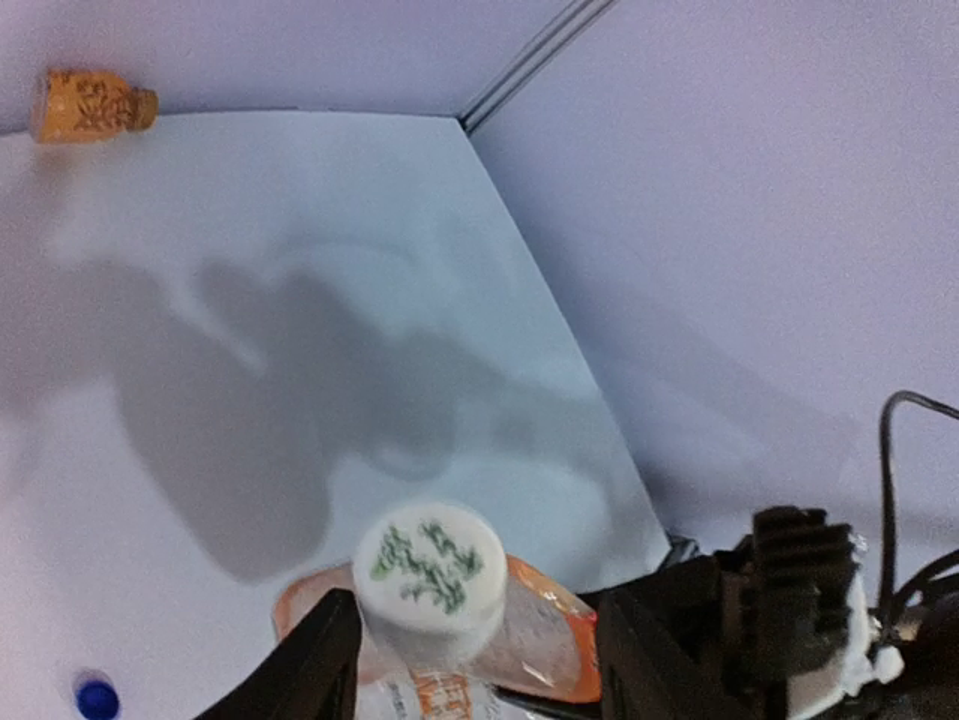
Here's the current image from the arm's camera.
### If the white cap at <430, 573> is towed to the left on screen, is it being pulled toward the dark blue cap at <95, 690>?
Yes.

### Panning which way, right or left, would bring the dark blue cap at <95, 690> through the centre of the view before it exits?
Left.

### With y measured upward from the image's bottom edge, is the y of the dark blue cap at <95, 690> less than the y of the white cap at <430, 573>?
Yes.

